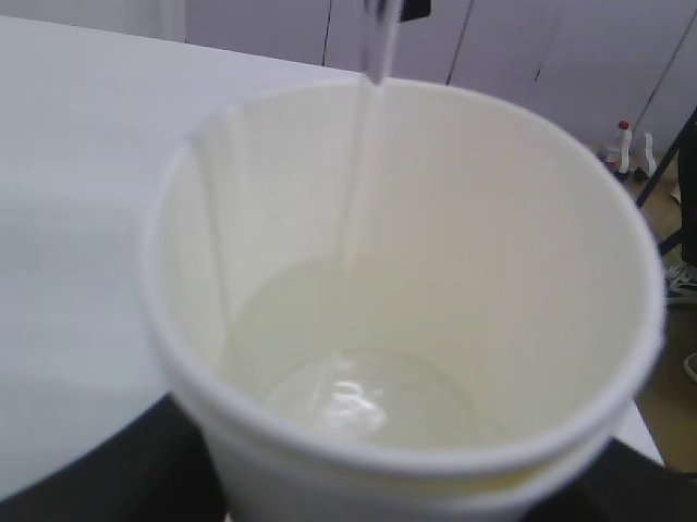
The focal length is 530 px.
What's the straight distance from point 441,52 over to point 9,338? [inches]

51.4

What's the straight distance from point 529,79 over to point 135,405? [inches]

57.6

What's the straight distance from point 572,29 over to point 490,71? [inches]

8.5

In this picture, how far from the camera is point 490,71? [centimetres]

140.4

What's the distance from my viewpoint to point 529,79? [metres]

1.444

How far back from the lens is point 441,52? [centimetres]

134.5

